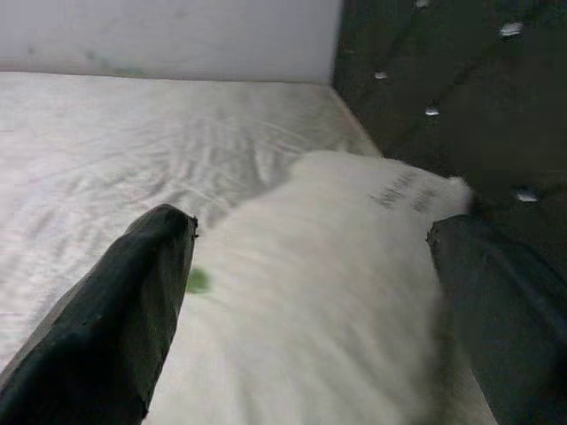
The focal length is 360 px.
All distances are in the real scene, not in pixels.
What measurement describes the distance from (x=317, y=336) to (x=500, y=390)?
0.871 feet

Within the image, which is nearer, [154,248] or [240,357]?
[154,248]

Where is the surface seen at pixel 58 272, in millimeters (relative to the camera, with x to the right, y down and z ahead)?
(-344, 98, 556)

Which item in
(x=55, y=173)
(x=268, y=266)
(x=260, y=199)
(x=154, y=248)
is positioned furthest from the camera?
(x=55, y=173)

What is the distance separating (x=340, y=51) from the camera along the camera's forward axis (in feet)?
3.975

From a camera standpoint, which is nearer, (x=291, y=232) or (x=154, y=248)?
(x=154, y=248)

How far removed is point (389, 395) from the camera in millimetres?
308

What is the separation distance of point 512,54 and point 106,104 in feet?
3.288

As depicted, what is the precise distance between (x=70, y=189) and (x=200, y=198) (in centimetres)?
25.8

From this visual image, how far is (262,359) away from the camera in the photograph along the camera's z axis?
310 mm

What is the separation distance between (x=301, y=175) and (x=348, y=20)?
808 millimetres

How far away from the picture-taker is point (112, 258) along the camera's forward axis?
0.071 metres

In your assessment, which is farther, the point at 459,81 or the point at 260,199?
the point at 459,81

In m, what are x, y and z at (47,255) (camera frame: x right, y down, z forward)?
(-0.378, 0.075, 0.582)

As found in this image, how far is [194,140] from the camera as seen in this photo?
0.929 meters

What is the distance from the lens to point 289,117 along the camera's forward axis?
1.083m

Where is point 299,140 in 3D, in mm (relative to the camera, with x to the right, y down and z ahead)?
(41, -183, 974)

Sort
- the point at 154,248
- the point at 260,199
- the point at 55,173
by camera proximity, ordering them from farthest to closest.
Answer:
the point at 55,173 > the point at 260,199 > the point at 154,248

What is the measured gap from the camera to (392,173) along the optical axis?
0.571 meters

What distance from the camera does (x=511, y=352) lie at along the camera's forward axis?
71 mm

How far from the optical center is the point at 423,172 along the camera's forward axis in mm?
616

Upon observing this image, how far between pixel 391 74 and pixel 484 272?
894mm

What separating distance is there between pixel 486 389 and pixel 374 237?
35.9 cm
